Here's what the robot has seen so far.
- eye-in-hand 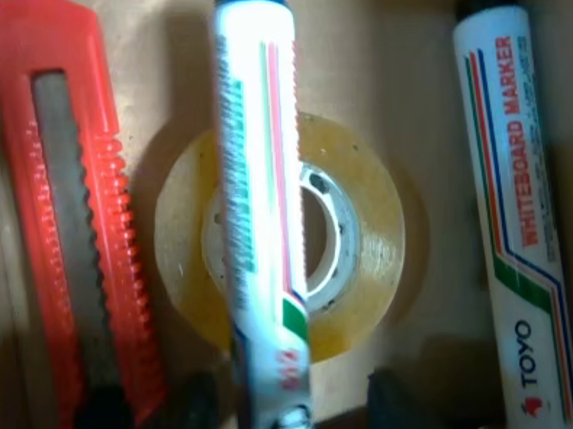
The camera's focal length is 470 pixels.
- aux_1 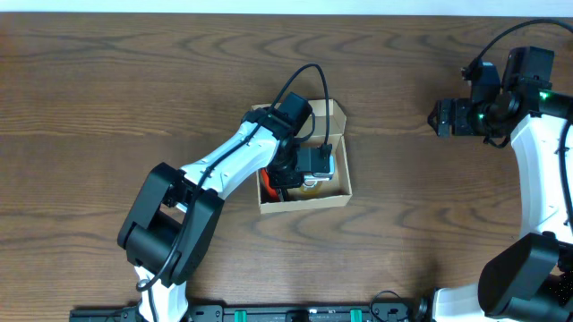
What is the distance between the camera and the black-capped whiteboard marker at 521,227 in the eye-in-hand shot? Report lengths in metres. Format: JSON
{"value_m": 0.102}
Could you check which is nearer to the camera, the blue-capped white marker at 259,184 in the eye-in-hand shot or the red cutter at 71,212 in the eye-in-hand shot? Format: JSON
{"value": "blue-capped white marker"}
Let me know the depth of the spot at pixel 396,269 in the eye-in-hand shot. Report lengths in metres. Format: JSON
{"value_m": 0.107}
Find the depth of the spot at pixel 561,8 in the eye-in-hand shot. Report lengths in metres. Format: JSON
{"value_m": 0.099}
